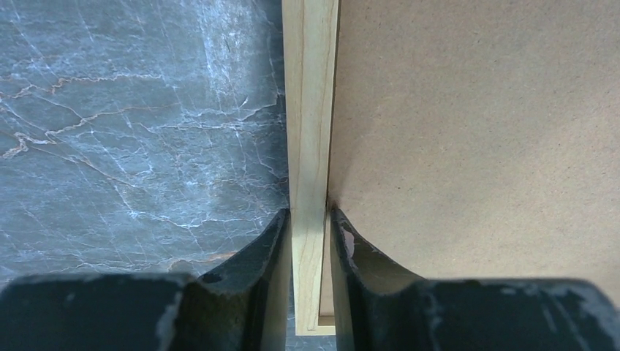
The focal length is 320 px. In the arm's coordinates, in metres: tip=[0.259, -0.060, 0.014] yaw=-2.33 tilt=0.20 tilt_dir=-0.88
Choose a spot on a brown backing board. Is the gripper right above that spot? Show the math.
Brown backing board: pixel (474, 164)
Going straight down, the gripper lands at: (310, 215)
Gap right in the image ≈ 0.072 m
Gap up in the image ≈ 0.026 m
Image right, in the arm's axes = (cos(yaw), sin(yaw)) = (cos(-2.33), sin(-2.33)) = (-0.688, -0.725)
Image up, in the arm's axes = (-sin(yaw), cos(yaw)) = (0.725, -0.688)
Move = gap right × image right + gap up × image up = 0.072 × (-0.688, -0.725) + 0.026 × (0.725, -0.688) = (-0.031, -0.070) m
Target = tip + move = (0.259, -0.060) + (-0.031, -0.070) = (0.228, -0.130) m
Distance to move = √((-0.031)² + (-0.070)²) = 0.077 m
Lined up (within 0.02 m)? 0.077 ≥ 0.02, so no
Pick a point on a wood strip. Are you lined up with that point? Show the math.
Wood strip: pixel (308, 16)
Going straight down, the gripper lands at: (310, 215)
Gap right in the image ≈ 0.000 m
Gap up in the image ≈ 0.087 m
Image right, in the arm's axes = (cos(yaw), sin(yaw)) = (cos(-2.33), sin(-2.33)) = (-0.688, -0.725)
Image up, in the arm's axes = (-sin(yaw), cos(yaw)) = (0.725, -0.688)
Move = gap right × image right + gap up × image up = 0.000 × (-0.688, -0.725) + 0.087 × (0.725, -0.688) = (0.063, -0.060) m
Target = tip + move = (0.259, -0.060) + (0.063, -0.060) = (0.322, -0.120) m
Distance to move = √(0.063² + (-0.060)²) = 0.087 m
Lined up (within 0.02 m)? 0.087 ≥ 0.02, so no
